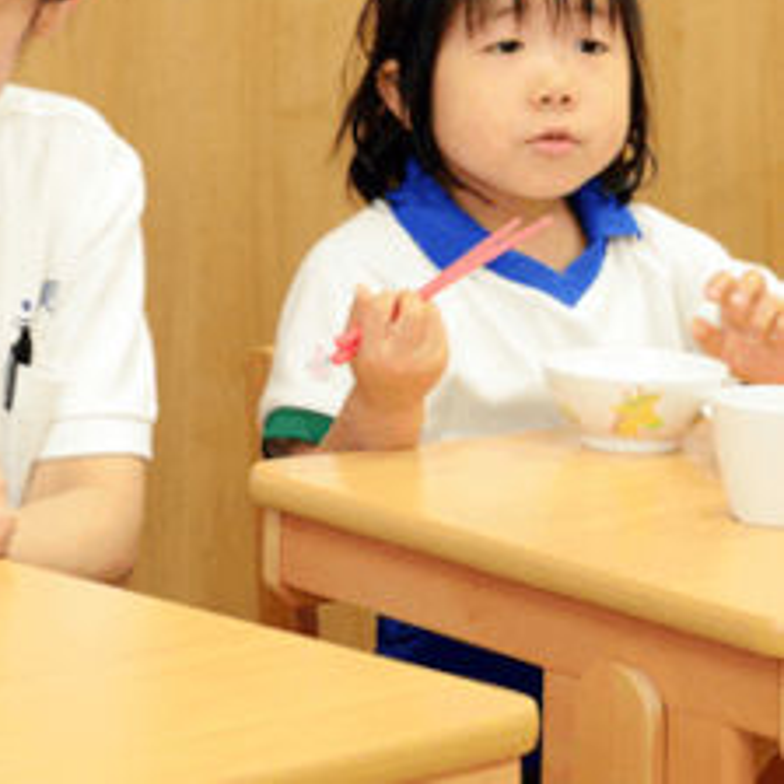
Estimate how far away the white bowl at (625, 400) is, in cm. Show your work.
Endpoints: (545, 378), (729, 378)
Real span ≈ 11.4 cm
Span in pixels = 729 - 545 = 184 px
Focal length ≈ 4890 px
Depth = focal length * real span / span in pixels = 4890 * 11.4 / 184 = 303.0 cm
